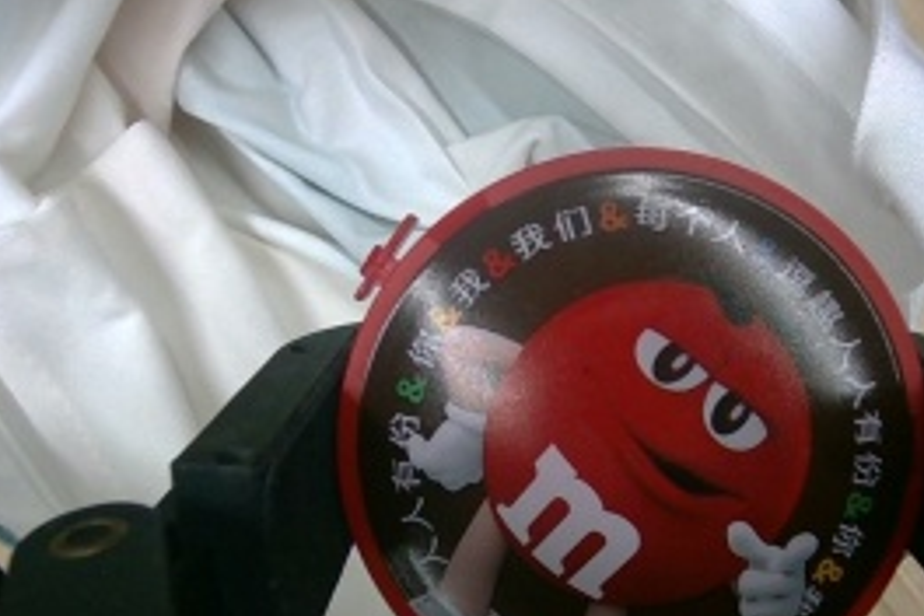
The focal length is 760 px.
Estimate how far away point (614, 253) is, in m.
0.07
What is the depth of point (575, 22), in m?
0.24
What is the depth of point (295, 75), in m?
0.26
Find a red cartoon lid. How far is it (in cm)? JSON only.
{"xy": [631, 432], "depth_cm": 7.7}
